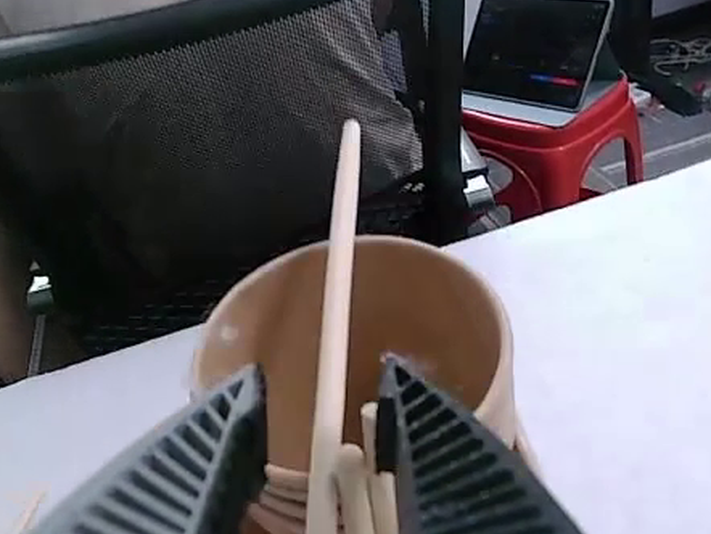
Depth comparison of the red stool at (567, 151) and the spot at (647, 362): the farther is the red stool at (567, 151).
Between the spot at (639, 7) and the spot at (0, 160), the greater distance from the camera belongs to the spot at (639, 7).
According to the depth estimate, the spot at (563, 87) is 1355 mm from the camera.
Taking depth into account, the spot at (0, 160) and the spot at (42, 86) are 96 mm apart.
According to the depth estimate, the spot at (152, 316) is 774 mm from the camera.
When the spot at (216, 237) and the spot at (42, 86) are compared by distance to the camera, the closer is the spot at (42, 86).
